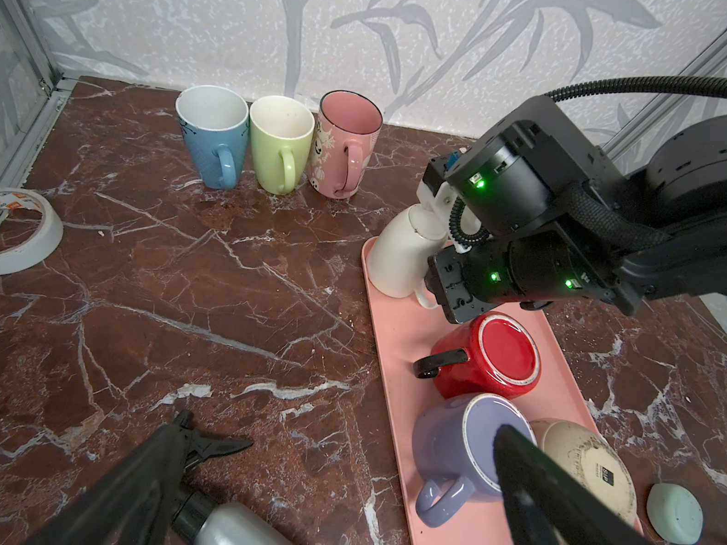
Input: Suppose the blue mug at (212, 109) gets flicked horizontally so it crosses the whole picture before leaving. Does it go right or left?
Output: right
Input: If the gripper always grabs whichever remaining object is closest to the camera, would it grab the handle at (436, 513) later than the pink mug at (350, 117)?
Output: no
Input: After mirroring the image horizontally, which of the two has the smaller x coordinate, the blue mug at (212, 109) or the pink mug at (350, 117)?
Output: the pink mug
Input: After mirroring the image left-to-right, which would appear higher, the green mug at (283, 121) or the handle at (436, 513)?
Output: the green mug
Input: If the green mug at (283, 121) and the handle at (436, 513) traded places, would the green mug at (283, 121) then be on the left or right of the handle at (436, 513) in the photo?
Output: right
